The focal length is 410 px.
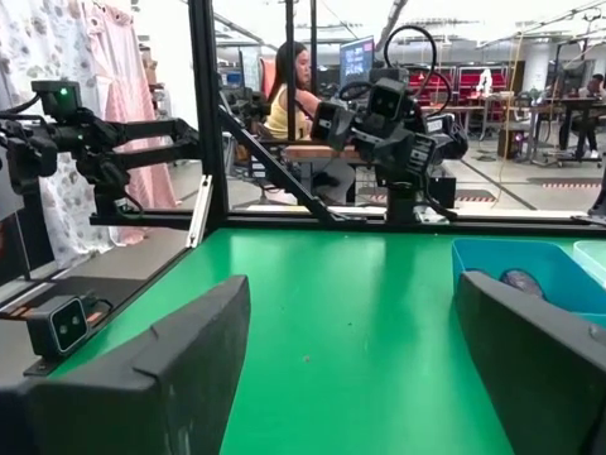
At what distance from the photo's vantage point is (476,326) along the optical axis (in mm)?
93

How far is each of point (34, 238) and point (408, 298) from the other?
339.6 centimetres

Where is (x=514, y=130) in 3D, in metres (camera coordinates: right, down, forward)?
(2.700, -1.233, 5.188)

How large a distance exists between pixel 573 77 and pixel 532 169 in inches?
45.68

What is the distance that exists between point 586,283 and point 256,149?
0.604 metres

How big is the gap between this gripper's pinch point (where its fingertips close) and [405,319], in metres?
0.413

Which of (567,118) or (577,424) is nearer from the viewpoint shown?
(577,424)

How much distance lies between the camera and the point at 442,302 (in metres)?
0.530

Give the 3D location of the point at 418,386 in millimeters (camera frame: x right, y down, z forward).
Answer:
(108, 149, 383)

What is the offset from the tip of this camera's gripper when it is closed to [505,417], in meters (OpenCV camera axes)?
(0.030, 0.021, -0.025)

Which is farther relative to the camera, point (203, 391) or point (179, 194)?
point (179, 194)

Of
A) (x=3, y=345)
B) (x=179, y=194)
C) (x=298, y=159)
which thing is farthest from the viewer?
(x=179, y=194)

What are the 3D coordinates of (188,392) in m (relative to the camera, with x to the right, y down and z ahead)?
(-0.020, 0.029, 0.072)

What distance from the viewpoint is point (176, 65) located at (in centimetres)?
462.7

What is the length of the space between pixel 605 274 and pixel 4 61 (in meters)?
3.480

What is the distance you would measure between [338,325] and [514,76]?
5.344 m

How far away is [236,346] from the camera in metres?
0.099

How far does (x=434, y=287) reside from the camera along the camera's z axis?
57.3 cm

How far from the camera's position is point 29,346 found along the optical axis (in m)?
0.451

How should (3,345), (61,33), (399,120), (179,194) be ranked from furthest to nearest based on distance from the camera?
(179,194) > (61,33) > (399,120) > (3,345)

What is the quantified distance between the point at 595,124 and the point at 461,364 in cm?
583.5

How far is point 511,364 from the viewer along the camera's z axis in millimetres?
80

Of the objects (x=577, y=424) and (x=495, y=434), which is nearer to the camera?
(x=577, y=424)

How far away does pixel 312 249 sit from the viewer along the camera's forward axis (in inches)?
28.63

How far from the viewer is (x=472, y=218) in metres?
0.828

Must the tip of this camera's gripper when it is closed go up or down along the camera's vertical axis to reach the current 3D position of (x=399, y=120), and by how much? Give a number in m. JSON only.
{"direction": "up", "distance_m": 0.176}

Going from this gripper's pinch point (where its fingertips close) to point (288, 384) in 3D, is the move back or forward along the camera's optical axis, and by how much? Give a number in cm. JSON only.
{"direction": "forward", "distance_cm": 28.2}
